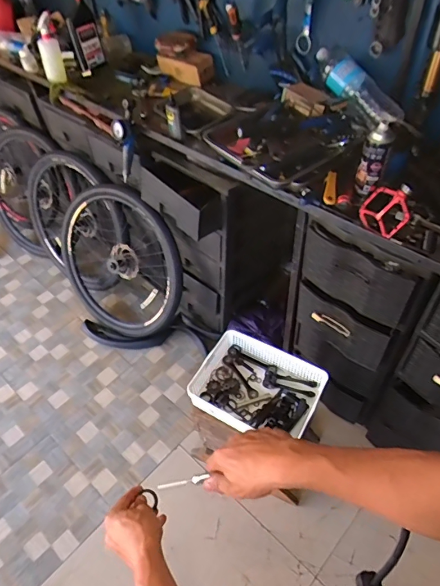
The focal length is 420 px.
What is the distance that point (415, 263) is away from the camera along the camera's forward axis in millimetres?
926

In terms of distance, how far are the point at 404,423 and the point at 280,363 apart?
0.403 m

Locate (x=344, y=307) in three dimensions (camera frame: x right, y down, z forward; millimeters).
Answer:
(345, 40, 1159)

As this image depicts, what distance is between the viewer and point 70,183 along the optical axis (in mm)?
2013

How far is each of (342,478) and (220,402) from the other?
0.753 metres

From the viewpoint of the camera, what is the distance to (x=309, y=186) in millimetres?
1068

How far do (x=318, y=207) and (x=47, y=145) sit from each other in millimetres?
1513

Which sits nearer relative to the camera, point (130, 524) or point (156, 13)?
point (130, 524)

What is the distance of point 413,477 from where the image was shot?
16.35 inches

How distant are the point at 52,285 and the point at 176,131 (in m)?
1.197

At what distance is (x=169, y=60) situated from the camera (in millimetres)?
1570

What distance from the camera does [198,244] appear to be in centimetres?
155.7

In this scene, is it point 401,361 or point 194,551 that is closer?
point 401,361

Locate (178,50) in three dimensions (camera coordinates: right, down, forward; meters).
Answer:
(-0.146, -0.854, 1.465)

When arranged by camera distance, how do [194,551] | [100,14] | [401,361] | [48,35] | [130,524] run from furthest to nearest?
[100,14] → [48,35] → [194,551] → [401,361] → [130,524]

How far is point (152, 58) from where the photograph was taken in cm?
171.4

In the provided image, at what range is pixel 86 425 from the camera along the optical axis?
5.252 ft

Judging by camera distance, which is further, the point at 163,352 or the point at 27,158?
the point at 27,158

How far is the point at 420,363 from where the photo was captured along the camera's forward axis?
111.0 centimetres

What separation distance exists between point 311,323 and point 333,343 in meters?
0.093

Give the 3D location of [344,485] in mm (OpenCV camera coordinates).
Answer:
(133, 205, 444)

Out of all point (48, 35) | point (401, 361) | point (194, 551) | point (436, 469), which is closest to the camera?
point (436, 469)

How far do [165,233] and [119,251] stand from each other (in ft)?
0.982
